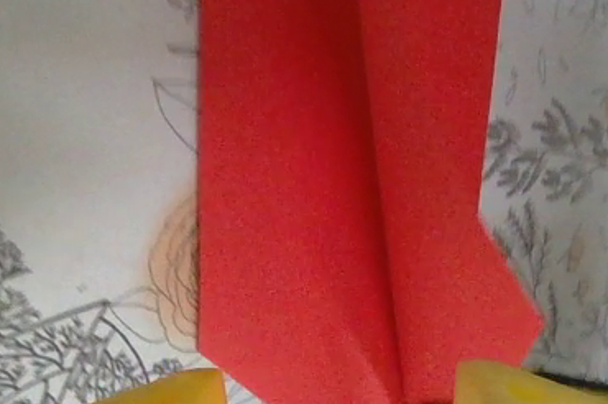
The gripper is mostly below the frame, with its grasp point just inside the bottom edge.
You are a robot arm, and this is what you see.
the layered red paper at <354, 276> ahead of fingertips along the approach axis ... 72 millimetres
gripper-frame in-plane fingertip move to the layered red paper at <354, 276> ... right 5 millimetres / down 31 millimetres
